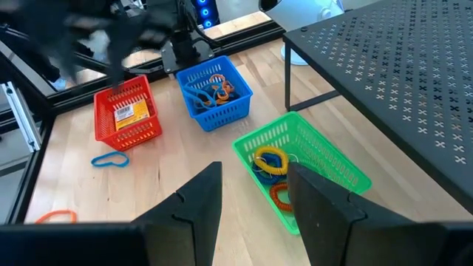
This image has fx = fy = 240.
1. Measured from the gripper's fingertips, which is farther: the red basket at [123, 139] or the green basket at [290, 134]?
the red basket
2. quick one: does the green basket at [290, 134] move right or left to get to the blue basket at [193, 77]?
left
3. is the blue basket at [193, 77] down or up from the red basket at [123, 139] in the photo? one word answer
up
